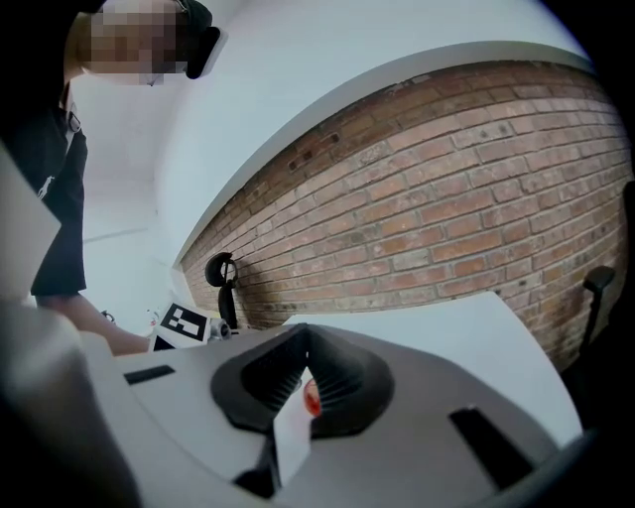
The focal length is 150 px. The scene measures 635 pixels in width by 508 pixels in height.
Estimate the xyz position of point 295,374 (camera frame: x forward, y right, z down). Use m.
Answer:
(0.088, -0.015, 0.086)

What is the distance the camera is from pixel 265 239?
687 mm

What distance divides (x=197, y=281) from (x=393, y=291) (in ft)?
5.85

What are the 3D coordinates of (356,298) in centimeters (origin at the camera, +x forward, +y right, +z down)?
(52.3, 14.4, 16.4)

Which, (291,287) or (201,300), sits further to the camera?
(201,300)

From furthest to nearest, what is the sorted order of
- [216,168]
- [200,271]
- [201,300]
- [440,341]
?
[201,300], [200,271], [216,168], [440,341]

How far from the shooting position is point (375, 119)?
0.35m

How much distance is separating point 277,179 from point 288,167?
0.234 feet

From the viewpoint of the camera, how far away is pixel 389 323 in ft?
1.32

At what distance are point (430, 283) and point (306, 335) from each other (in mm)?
456

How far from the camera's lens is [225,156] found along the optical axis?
512 millimetres

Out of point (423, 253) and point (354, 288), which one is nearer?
point (423, 253)

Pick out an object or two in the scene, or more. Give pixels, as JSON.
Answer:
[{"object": "apple", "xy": [313, 398]}]

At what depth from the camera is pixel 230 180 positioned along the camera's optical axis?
535 mm

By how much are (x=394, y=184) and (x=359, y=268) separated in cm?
28.6

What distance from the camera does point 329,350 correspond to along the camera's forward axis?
0.08 meters

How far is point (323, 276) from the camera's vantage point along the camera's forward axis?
0.57 meters

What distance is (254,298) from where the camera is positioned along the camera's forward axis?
0.84 metres
